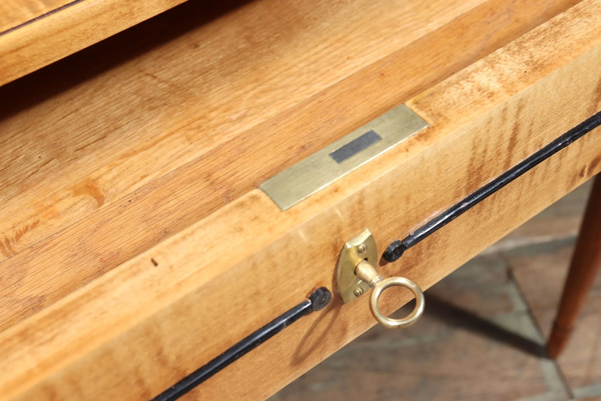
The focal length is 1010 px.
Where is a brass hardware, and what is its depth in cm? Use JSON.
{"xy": [342, 157], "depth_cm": 37.4}
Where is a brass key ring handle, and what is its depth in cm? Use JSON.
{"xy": [369, 276], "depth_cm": 38.0}
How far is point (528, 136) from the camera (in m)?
0.41
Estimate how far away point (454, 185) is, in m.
0.40
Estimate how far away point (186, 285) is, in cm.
33.9
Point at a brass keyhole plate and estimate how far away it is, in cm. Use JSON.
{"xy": [351, 262], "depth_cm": 38.1}
